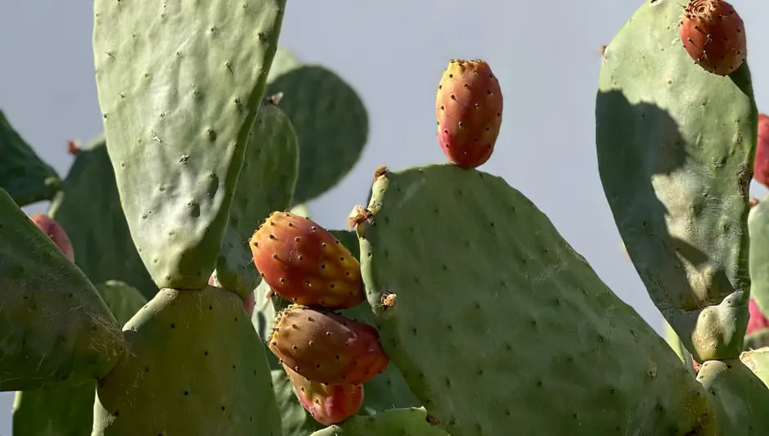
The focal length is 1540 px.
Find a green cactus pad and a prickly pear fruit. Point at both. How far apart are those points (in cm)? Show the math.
Green cactus pad: at (258, 195), depth ≈ 120.6 cm
Prickly pear fruit: at (326, 346), depth ≈ 95.9 cm
Offset in the image plane ≈ 11.6 cm
Depth offset = 120.6 − 95.9 = 24.7 cm
Distance = √(offset in the image plane² + depth offset²) = √(11.6² + 24.7²) = 27.3 cm
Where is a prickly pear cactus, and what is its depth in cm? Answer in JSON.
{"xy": [510, 317], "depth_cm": 100.1}
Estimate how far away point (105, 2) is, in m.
1.134
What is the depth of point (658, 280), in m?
1.122
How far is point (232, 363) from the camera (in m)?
1.036
